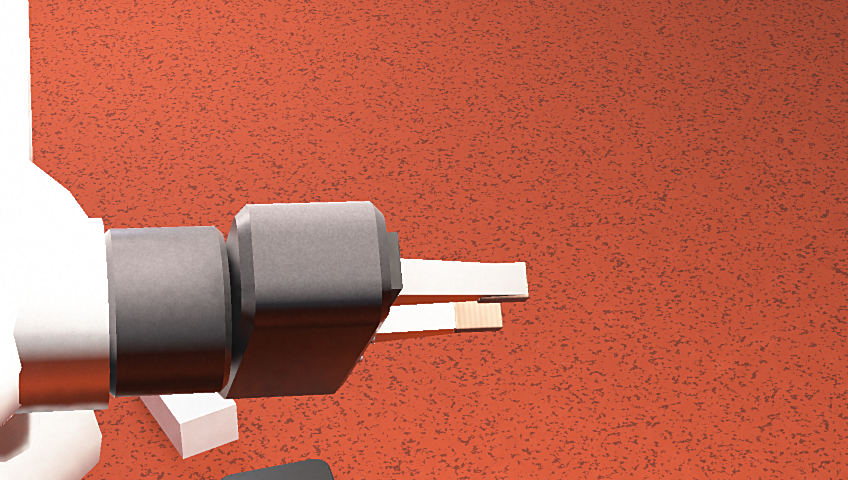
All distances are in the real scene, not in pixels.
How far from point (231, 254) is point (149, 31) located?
3.483 feet

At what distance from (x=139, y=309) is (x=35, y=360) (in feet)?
0.15

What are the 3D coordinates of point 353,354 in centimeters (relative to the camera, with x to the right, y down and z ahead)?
(-3.0, 4.8, 81.4)

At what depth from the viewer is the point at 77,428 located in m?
1.13

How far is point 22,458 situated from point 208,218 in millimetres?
484

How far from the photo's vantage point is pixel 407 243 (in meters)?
1.53

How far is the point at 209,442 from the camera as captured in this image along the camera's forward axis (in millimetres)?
1326

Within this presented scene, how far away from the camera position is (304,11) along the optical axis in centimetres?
184.4

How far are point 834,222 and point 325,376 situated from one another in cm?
80.0

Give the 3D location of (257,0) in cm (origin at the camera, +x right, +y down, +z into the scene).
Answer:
(-16.1, -23.1, 186.2)

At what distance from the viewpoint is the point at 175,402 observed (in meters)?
1.32

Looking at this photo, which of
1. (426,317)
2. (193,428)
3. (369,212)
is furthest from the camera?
(193,428)

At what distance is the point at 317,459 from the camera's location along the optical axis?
1.31m

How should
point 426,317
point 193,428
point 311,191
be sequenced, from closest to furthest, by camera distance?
point 426,317 < point 193,428 < point 311,191

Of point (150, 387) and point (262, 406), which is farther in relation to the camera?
point (262, 406)

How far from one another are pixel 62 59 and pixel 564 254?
53.9 cm

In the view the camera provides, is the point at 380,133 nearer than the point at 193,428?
No

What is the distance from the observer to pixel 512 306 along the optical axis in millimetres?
1462

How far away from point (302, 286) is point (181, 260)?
6.5cm

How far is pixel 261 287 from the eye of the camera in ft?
2.47

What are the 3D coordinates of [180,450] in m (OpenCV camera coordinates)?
(-0.167, 0.144, 1.322)

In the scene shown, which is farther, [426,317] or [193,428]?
[193,428]

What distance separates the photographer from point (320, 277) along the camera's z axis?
2.484 feet
